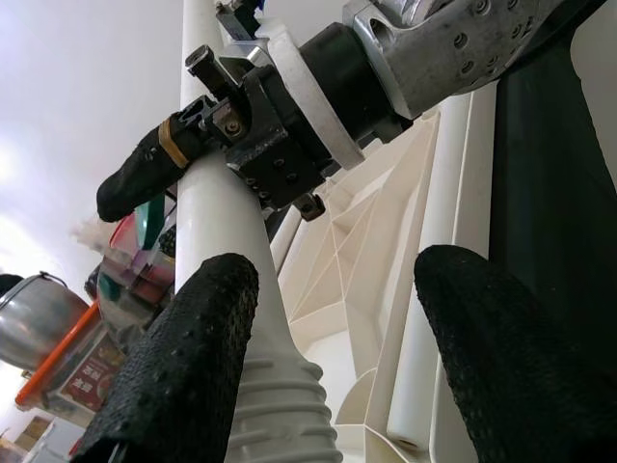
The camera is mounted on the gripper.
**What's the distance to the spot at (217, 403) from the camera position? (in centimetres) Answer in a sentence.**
The distance from the camera to the spot at (217, 403) is 6.7 cm.

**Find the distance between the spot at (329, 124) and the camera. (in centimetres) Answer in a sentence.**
The z-distance from the camera to the spot at (329, 124) is 15.1 cm.

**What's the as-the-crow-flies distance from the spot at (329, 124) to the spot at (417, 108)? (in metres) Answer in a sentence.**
A straight line from the spot at (329, 124) to the spot at (417, 108) would be 0.036 m long.

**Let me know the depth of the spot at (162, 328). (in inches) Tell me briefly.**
The spot at (162, 328) is at a depth of 2.6 in.

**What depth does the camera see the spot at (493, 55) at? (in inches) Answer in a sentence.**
The spot at (493, 55) lies at roughly 5.7 in from the camera.

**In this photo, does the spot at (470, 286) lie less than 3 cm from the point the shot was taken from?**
no

